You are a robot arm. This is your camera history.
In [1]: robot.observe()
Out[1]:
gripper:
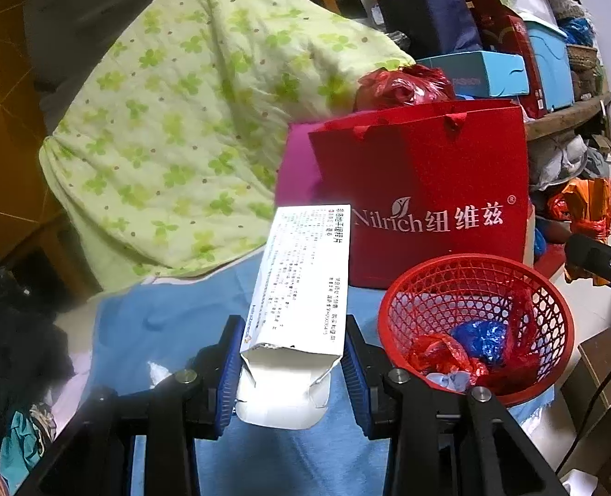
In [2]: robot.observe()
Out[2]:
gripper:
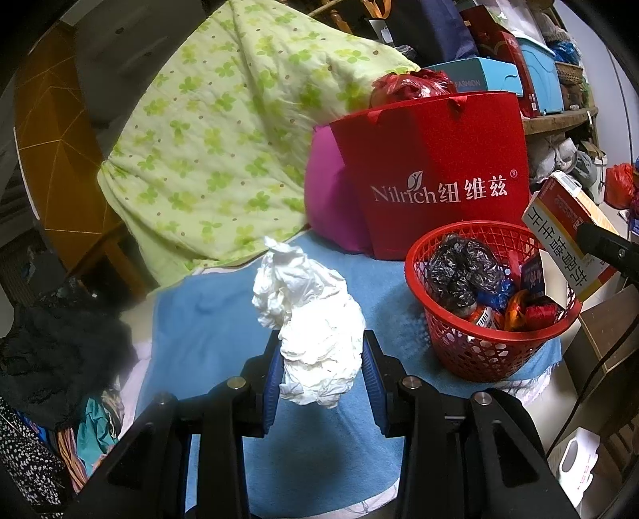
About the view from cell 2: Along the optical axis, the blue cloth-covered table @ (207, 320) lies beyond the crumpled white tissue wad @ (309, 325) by 0.575 m.
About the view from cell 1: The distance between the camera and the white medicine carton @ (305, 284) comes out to 0.122 m.
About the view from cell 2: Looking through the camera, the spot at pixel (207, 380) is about 0.468 m away.
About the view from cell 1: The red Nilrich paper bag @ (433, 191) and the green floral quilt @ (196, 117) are 0.999 m apart.
